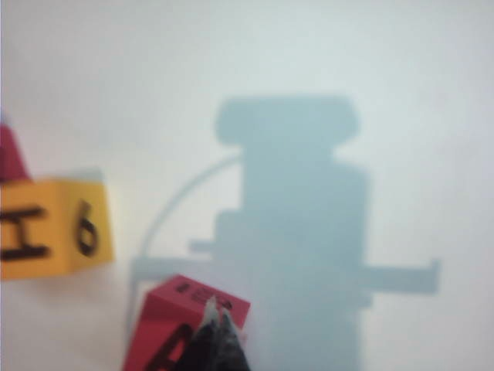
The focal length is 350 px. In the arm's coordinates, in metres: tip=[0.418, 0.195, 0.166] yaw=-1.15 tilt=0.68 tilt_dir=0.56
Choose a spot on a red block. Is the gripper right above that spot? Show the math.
Red block: at (12, 169)
Spot straight below the gripper: (262, 268)
Gap right in the image: about -0.162 m
Gap up in the image: about 0.061 m
Image right, in the arm's axes = (cos(yaw), sin(yaw)) = (cos(-1.15), sin(-1.15)) = (0.408, -0.913)
Image up, in the arm's axes = (-sin(yaw), cos(yaw)) = (0.913, 0.408)
Move = gap right * image right + gap up * image up = -0.162 * (0.408, -0.913) + 0.061 * (0.913, 0.408) = (-0.010, 0.173) m
Target = tip + move = (0.418, 0.195) + (-0.010, 0.173) = (0.408, 0.368) m
Distance to move = sqrt((-0.010)^2 + 0.173^2) = 0.173 m
Lined up (within 0.02 m)? 0.173 >= 0.02, so no
